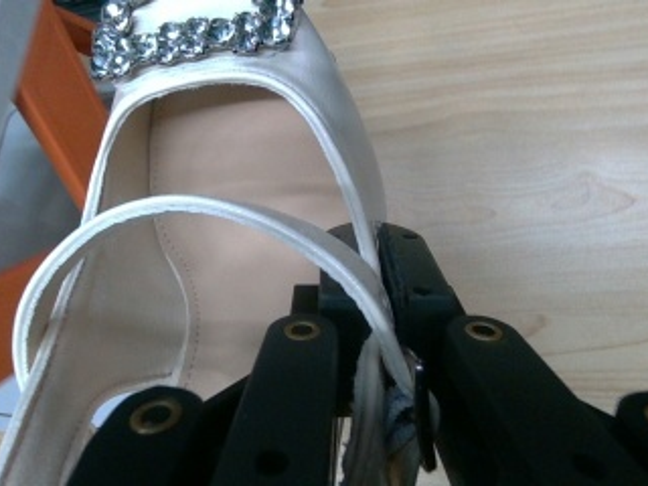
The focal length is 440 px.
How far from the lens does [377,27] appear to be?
0.973 ft

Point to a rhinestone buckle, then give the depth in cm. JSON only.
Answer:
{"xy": [189, 33], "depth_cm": 10.7}

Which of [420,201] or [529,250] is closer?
[529,250]

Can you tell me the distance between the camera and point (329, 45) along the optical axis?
0.999 feet

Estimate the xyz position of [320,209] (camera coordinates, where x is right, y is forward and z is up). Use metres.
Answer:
(-0.001, 0.147, 0.011)

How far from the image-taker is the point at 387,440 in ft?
0.252

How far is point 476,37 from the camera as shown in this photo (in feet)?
0.894

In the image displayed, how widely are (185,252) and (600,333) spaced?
19.6 centimetres

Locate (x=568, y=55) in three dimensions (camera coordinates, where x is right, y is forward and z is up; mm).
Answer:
(140, 252, 108)

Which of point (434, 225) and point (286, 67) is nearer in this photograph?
point (286, 67)

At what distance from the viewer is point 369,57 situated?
292mm

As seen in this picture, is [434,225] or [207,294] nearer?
[207,294]

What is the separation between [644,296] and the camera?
211 millimetres

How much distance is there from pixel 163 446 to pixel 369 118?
25.4 cm

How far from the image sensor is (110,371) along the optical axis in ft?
0.399

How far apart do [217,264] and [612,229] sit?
0.197 meters

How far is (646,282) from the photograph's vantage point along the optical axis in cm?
21.2

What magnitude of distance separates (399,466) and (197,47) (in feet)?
0.332
